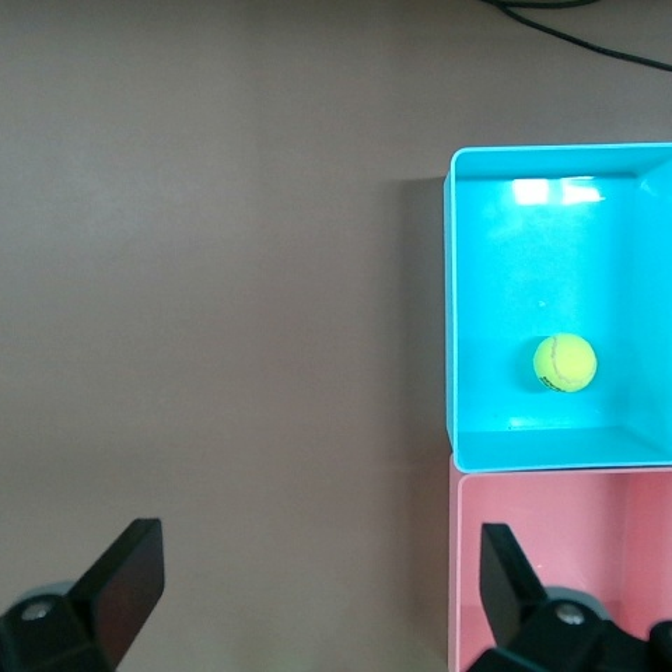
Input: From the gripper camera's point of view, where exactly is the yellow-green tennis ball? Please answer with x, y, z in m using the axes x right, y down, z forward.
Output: (0.222, 0.027, 0.592)
